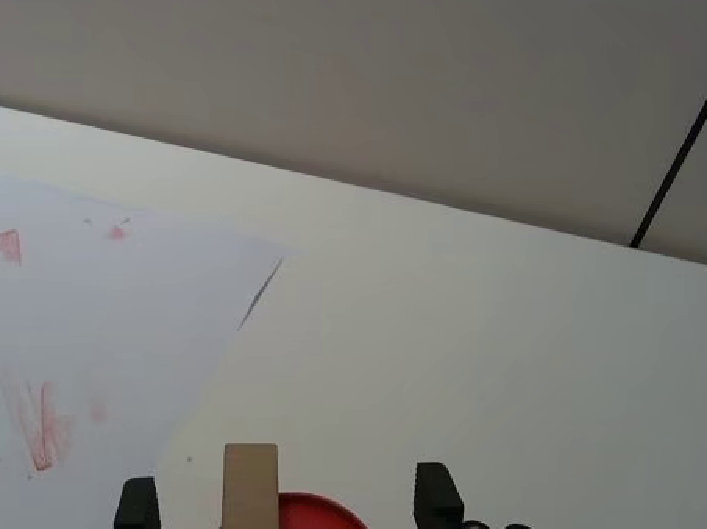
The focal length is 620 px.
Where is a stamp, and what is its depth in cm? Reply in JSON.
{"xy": [252, 526], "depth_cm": 20.0}
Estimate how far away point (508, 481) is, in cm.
25.1
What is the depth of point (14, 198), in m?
0.376
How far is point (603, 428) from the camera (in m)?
0.267
